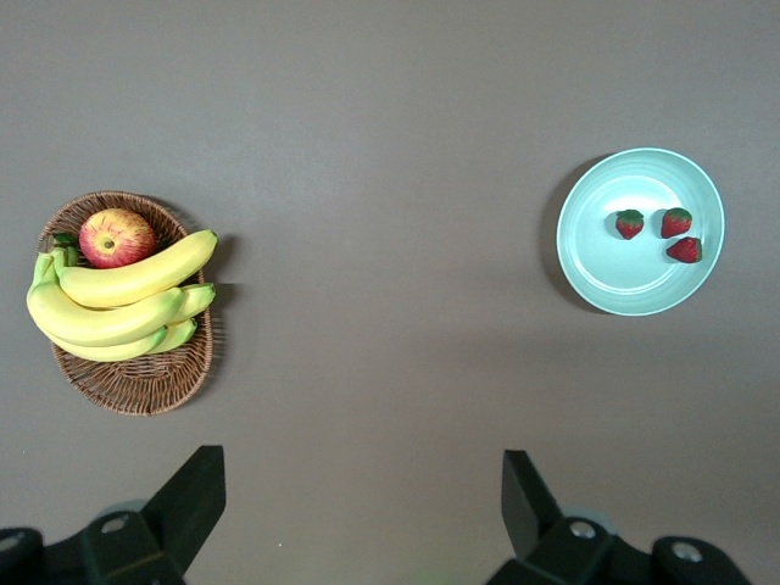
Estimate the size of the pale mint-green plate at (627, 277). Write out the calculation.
Real size ~ 19.8 cm
Opposite edges: (641, 149), (641, 315)
Apparent size = 315 - 149 = 166 px
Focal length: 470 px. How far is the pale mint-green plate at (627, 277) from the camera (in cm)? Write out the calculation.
Distance from the camera = focal length * real size / apparent size = 470 * 19.8 / 166 = 56.1 cm
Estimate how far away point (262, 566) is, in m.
0.667
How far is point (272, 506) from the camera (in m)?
0.651
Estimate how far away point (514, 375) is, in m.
0.613
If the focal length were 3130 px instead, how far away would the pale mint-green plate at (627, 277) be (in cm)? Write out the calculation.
Distance from the camera = focal length * real size / apparent size = 3130 * 19.8 / 166 = 373.3 cm
